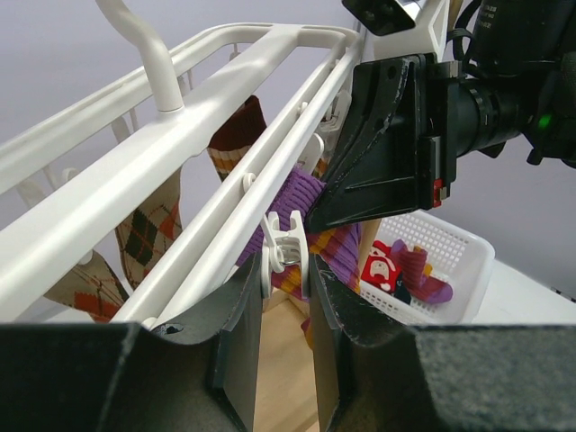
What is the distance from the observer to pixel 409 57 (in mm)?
203

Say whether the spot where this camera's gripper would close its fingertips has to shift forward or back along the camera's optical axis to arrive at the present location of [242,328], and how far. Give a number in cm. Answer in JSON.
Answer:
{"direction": "back", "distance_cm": 6.1}

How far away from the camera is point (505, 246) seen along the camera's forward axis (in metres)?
0.864

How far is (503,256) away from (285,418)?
692 mm

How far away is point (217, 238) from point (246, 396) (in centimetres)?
5.4

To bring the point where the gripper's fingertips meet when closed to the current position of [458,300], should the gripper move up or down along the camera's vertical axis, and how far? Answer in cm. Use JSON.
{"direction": "down", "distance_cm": 11.3}

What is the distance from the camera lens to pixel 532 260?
2.725 feet

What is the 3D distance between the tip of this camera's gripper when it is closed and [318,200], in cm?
8.9

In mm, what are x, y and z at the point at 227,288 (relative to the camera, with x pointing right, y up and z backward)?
(-15, -16, -107)

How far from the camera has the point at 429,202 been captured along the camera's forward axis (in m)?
0.228

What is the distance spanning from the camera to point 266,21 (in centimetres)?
68.0

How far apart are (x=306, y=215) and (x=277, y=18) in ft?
2.056

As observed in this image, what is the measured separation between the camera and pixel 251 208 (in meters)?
0.138

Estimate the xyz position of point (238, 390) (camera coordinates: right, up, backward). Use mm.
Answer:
(-9, -37, -85)

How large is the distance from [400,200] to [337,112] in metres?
0.080

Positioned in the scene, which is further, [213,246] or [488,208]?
[488,208]

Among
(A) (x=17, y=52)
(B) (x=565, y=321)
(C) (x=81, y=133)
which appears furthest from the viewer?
(B) (x=565, y=321)

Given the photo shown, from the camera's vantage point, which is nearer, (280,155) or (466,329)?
(466,329)

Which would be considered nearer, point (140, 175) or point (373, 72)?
point (140, 175)

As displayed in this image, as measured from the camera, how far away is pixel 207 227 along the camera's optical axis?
0.134m

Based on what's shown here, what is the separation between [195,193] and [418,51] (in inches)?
23.36

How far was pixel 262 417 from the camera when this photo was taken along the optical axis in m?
0.513

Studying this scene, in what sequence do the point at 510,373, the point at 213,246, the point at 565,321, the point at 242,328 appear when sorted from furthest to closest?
1. the point at 565,321
2. the point at 213,246
3. the point at 242,328
4. the point at 510,373

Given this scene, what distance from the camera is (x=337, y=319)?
8.3 cm

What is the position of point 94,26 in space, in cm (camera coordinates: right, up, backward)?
(-25.3, 28.8, -48.8)

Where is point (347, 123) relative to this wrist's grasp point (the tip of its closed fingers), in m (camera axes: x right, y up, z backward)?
(0.049, 0.093, -0.095)
